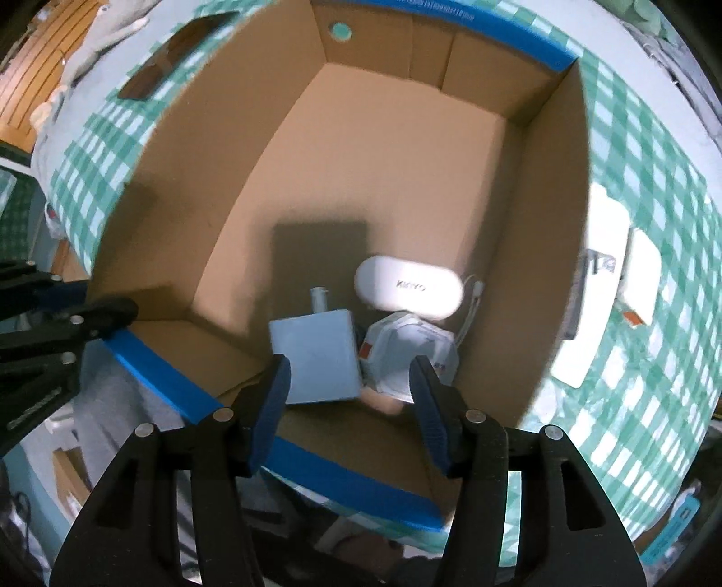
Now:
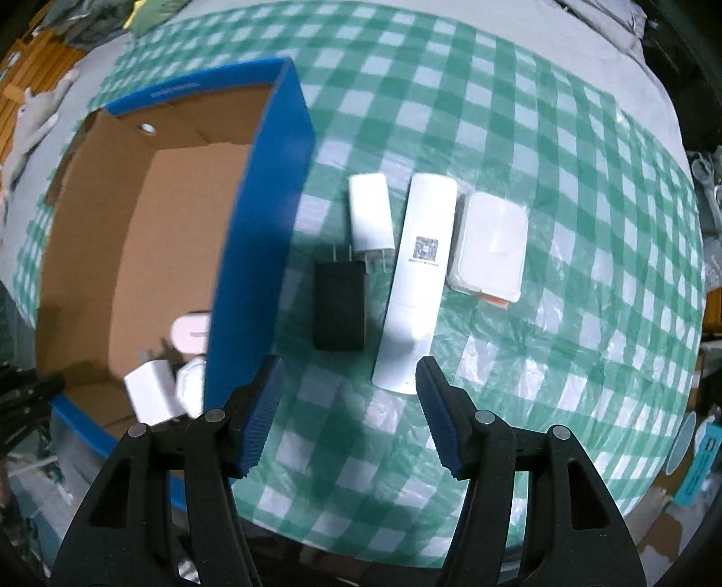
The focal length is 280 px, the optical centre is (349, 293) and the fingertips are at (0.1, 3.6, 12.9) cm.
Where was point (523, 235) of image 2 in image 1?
[658, 275]
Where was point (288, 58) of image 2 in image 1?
[578, 60]
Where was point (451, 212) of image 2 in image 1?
[625, 239]
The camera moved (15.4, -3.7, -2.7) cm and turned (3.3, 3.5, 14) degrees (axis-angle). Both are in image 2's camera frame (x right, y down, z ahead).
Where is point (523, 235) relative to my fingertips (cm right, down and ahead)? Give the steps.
Same point in image 1: (658, 275)
Lens distortion: too large to triangulate
Estimated depth: about 20.0 cm
Right of the camera: about 14.7 cm
Down from the camera: about -4.9 cm
From the fingertips = (right, down, depth) - fingertips = (14.7, -4.9, 20.0) - (0.1, 3.6, 12.9) = (14.6, -8.5, 7.1) cm
Between the fingers? no
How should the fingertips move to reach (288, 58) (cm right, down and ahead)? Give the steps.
Same point in image 1: (578, 60)
Lens distortion: too large to triangulate
Estimated depth: about 13.4 cm
Right of the camera: about -4.1 cm
Down from the camera: about -15.6 cm
From the fingertips = (right, down, depth) - fingertips = (-4.1, -15.6, 13.4) - (0.1, 3.6, 12.9) = (-4.2, -19.2, 0.5) cm
Between the fingers? no
